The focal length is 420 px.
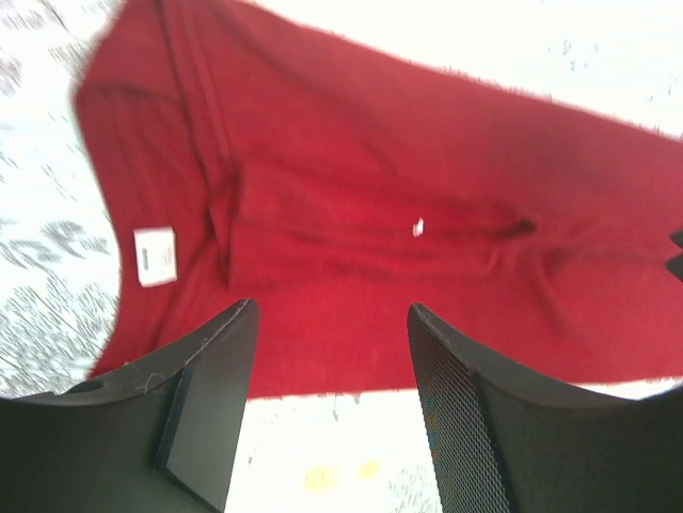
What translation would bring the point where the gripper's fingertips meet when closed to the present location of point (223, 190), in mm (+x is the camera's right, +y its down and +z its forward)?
(-55, -54, 67)

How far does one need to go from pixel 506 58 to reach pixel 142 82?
0.227 m

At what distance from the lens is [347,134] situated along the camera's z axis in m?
0.232

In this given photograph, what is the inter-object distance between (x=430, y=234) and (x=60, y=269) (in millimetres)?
212

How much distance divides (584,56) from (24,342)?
400mm

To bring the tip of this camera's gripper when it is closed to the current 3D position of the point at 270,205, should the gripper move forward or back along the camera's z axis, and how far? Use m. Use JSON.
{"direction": "forward", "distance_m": 0.074}

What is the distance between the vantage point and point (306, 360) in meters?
0.270

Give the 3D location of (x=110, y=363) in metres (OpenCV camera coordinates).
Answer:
(-0.121, 0.056, 0.225)

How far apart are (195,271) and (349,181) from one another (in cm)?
9.9

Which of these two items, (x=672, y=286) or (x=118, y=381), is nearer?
(x=118, y=381)

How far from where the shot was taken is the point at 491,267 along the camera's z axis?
30.1 cm

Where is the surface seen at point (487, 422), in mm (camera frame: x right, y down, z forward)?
(26, 28, 71)

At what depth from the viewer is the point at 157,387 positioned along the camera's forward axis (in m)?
0.074

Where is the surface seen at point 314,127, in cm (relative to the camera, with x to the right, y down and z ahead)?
(-1.0, -7.1, 22.4)

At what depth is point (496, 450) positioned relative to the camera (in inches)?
2.65

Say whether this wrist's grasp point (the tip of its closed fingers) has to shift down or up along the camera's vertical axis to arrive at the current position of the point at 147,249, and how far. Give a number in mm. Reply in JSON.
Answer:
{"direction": "up", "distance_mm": 23}

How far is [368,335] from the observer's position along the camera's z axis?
0.284 m

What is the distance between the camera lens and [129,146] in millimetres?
203

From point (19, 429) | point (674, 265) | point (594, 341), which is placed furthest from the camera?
point (594, 341)

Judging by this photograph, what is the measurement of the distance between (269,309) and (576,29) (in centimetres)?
28.9

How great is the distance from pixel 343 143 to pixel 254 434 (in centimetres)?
19.2

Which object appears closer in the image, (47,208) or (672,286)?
(47,208)

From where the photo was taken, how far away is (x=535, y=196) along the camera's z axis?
29.8cm

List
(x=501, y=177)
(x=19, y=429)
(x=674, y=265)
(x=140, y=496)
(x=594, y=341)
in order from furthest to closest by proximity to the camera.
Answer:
(x=594, y=341) > (x=501, y=177) > (x=674, y=265) > (x=140, y=496) > (x=19, y=429)

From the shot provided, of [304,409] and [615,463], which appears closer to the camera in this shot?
[615,463]

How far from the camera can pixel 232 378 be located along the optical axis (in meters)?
0.116

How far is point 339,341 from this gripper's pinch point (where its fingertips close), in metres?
0.131
